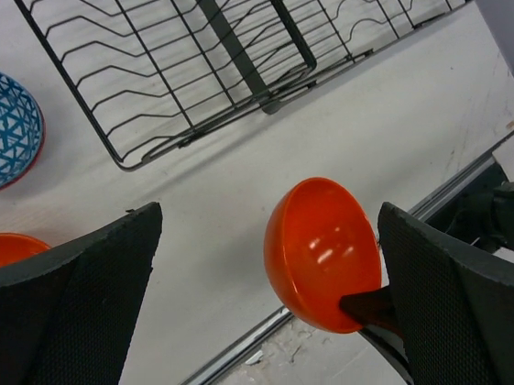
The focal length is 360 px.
Input: Should you shift left or right to be lined up with the blue patterned bowl at 16,126?
Output: left
Input: Should you shift left or right to be lined up with the orange bowl at 321,251?
Output: right
Input: Should you shift left or right to be lined up with the rack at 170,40?
Output: left
Input: gripper pushed 410 millimeters where it points... still short of the blue patterned bowl at 16,126? Return a boolean.
Output: False
Input: If the gripper moves 90 millimeters in the direction it points, is it still short of the orange bowl at 321,251, or not? Return a boolean.
Output: False
